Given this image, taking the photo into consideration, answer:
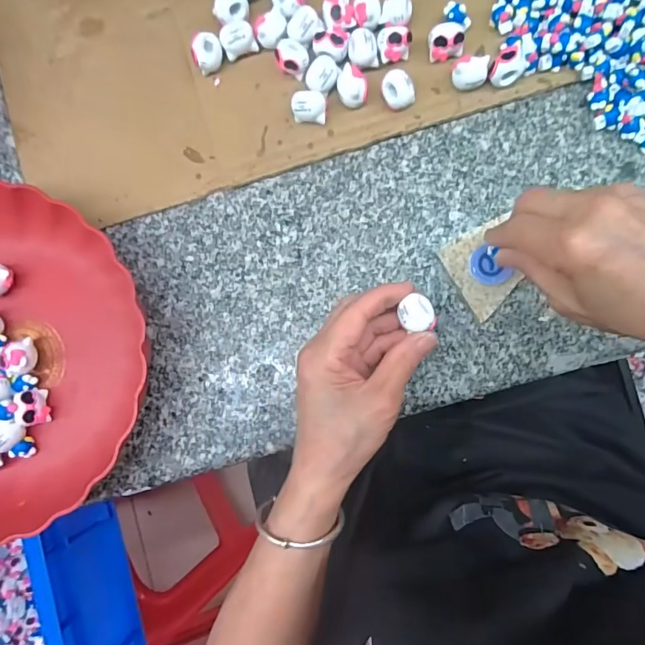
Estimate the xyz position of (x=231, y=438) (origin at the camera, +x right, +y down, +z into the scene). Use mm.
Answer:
(-69, 89, 339)

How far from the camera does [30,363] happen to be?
34.3cm

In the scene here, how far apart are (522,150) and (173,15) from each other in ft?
0.981

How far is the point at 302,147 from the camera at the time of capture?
347mm

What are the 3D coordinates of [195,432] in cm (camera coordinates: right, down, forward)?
(-9.6, 8.5, 34.4)

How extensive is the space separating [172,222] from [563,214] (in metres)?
0.280

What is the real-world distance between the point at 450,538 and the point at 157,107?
0.391 m

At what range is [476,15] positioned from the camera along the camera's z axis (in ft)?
1.121

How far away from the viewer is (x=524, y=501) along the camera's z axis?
0.310 m

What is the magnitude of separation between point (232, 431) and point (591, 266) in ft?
0.863

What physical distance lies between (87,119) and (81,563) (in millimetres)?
468

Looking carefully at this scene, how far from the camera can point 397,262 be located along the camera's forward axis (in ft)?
1.112

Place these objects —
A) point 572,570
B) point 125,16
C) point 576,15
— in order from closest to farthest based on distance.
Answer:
point 572,570
point 576,15
point 125,16

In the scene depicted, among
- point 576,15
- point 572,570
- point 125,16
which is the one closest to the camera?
point 572,570

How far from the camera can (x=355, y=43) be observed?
33.0 centimetres

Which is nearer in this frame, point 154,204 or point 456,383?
point 456,383

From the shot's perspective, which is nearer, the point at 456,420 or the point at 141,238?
the point at 141,238

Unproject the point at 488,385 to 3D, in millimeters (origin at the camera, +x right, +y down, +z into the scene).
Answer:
(125, 48, 324)

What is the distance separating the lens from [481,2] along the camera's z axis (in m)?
0.342

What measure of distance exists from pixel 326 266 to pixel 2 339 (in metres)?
0.254

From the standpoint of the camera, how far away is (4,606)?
582 millimetres

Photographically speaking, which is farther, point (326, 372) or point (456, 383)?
point (456, 383)

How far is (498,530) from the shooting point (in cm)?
28.3
